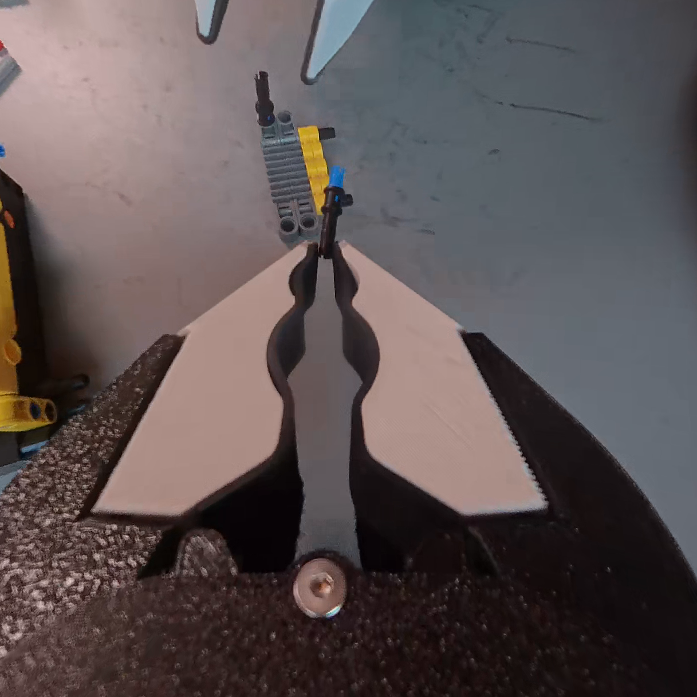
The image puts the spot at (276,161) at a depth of 17.7 centimetres.
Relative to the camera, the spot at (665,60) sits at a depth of 20.9 centimetres.
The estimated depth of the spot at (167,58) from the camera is 18.7 centimetres.
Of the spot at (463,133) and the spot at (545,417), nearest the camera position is the spot at (545,417).
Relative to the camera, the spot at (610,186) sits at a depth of 19.5 centimetres.
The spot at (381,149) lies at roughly 18.8 centimetres from the camera.
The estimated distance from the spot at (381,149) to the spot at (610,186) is 10.0 centimetres.
